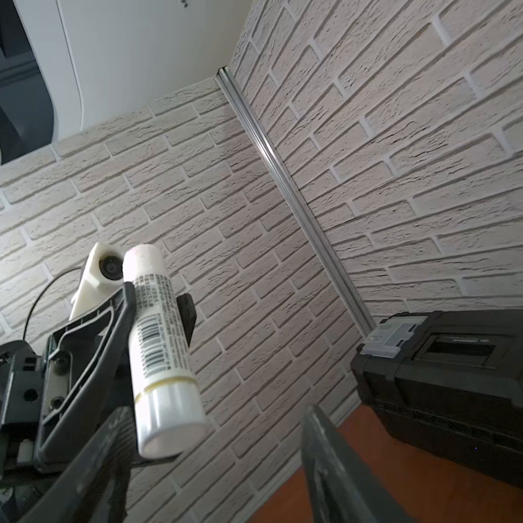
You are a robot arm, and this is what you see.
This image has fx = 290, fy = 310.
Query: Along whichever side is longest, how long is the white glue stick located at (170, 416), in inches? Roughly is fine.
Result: ~4 inches
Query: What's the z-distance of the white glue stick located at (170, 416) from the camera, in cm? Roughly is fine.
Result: ~11 centimetres
